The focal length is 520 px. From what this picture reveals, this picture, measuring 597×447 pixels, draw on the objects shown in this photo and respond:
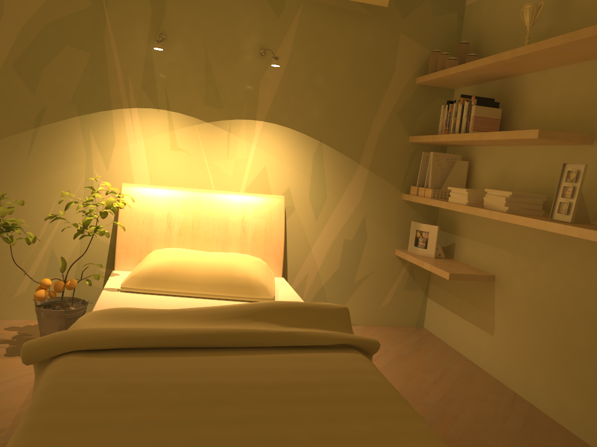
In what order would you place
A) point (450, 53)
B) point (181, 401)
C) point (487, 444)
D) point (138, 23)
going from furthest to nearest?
point (450, 53) > point (138, 23) > point (487, 444) > point (181, 401)

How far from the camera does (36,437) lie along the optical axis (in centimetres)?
121

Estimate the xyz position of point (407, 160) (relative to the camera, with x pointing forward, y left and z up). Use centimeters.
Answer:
(362, -77, 44)

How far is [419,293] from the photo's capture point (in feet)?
12.4

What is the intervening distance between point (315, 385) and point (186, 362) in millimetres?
440

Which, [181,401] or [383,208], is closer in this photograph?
[181,401]

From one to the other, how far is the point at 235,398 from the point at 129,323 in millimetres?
746

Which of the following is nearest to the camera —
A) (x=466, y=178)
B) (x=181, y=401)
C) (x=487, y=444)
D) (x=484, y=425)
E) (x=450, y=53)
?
(x=181, y=401)

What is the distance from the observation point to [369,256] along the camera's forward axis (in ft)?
12.0

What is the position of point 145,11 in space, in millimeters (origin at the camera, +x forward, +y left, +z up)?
(3099, 917, 1270)

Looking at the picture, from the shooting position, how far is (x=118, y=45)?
309 cm

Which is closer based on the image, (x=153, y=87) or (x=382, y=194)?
(x=153, y=87)

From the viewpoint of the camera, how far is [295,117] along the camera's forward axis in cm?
340

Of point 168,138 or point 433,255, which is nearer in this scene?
point 168,138

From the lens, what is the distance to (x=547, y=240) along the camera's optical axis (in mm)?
2649

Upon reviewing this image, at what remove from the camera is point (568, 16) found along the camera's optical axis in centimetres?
261

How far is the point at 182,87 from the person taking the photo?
10.5 ft

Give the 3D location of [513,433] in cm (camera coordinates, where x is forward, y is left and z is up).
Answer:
(235, -98, -95)

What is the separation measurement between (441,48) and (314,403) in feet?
9.31

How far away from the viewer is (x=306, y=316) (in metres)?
2.23

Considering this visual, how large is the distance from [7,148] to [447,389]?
2.84 meters

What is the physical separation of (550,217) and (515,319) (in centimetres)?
72

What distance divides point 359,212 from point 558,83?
146 centimetres
